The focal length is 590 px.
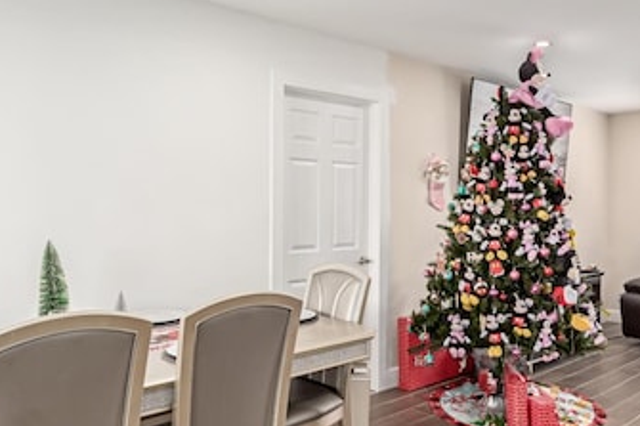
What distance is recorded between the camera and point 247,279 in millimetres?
3585

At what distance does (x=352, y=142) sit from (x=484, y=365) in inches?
72.7

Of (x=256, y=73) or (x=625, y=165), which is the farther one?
(x=625, y=165)

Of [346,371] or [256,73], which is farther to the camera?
[256,73]

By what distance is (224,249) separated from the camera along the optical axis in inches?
137

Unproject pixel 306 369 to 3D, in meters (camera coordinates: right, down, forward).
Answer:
(-0.05, 0.63, 2.45)

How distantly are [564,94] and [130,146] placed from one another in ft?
13.9

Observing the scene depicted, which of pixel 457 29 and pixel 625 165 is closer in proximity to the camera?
pixel 457 29

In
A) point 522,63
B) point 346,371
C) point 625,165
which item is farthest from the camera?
point 625,165

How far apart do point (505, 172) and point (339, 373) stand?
166cm

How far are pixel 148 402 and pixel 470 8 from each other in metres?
2.61

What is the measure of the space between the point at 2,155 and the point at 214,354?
57.2 inches

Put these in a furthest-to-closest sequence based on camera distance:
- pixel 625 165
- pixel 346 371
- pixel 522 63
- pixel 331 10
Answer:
pixel 625 165, pixel 522 63, pixel 331 10, pixel 346 371

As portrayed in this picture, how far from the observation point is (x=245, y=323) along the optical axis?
2100 mm

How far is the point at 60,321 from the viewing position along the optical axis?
1.65 m

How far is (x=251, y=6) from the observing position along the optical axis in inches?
134

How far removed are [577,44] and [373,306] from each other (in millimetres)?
2326

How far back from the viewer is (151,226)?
3203mm

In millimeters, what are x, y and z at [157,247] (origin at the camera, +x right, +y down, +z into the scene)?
(-837, 176, 3224)

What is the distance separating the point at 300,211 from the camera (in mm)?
3927

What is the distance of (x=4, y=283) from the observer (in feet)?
9.14

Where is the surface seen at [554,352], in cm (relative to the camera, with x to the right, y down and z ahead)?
(147, 87, 361)

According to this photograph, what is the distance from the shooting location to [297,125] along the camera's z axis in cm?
390
